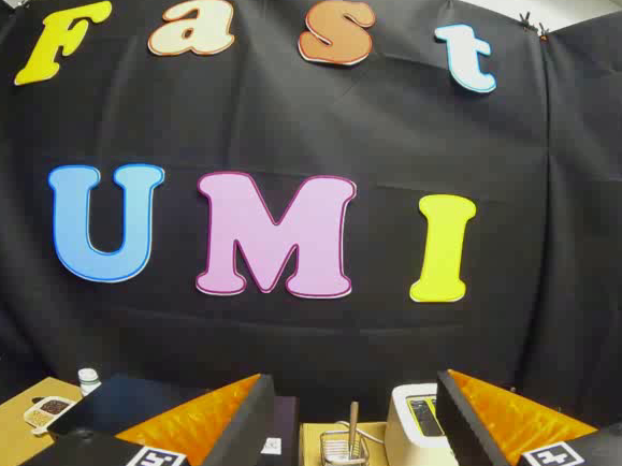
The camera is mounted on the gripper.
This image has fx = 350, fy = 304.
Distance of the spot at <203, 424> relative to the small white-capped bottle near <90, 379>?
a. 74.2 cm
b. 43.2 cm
a
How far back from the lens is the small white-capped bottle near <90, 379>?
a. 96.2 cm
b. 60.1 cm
b
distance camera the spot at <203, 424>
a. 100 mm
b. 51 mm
a
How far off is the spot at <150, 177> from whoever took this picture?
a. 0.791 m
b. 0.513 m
a
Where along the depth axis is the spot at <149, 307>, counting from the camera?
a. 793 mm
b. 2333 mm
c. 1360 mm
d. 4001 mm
a
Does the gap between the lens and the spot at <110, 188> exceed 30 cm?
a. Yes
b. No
a
